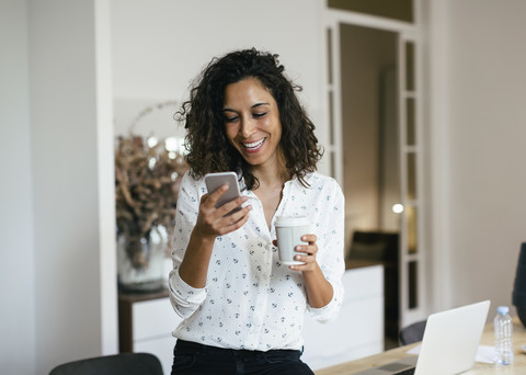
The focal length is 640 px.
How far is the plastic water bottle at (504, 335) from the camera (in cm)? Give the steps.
Edges: (502, 305), (504, 365)
Real size ≈ 18.3 cm
Size in the image = √((504 − 502)² + (365 − 305)²) = 60 px
Depth = focal length × real size / size in the image = 640 × 18.3 / 60 = 195.2 cm
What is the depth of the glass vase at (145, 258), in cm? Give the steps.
Edges: (153, 227), (153, 291)
Real size ≈ 30.5 cm
Size in the image = 291 − 227 = 64 px
Depth = focal length × real size / size in the image = 640 × 30.5 / 64 = 305.0 cm
